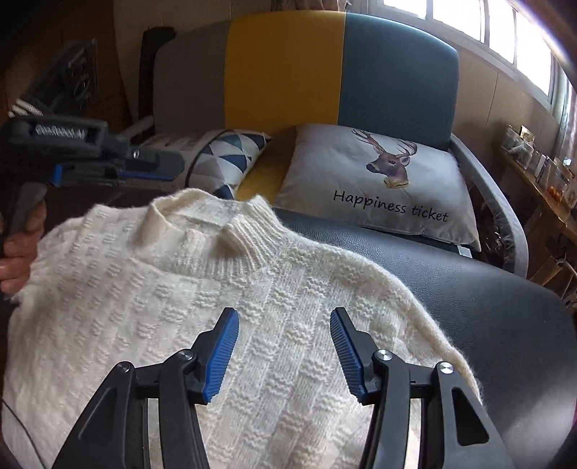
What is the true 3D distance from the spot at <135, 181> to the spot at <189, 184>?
Roughly 385 millimetres

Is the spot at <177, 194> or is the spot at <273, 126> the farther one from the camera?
The spot at <273, 126>

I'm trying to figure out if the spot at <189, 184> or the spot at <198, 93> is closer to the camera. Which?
The spot at <189, 184>

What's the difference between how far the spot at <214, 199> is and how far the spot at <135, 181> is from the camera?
Roughly 94 millimetres

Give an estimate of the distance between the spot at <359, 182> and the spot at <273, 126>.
Roughly 364 millimetres

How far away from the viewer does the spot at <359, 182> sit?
Roughly 436 millimetres

